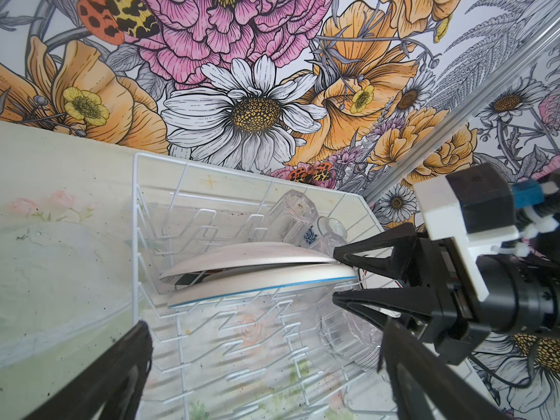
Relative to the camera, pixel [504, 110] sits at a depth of 0.64 meters.
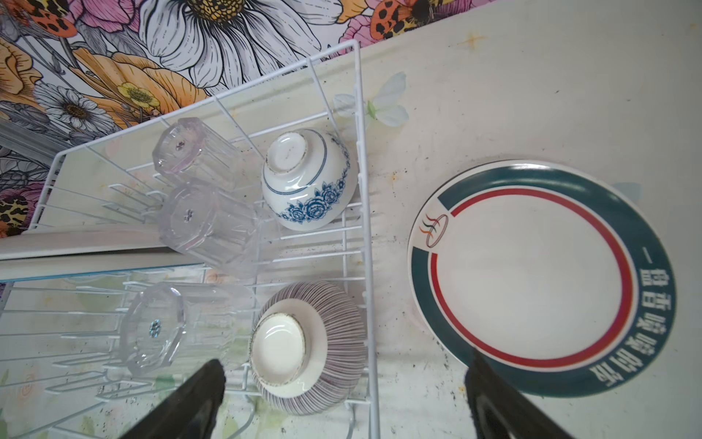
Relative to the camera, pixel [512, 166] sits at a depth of 0.23 meters.
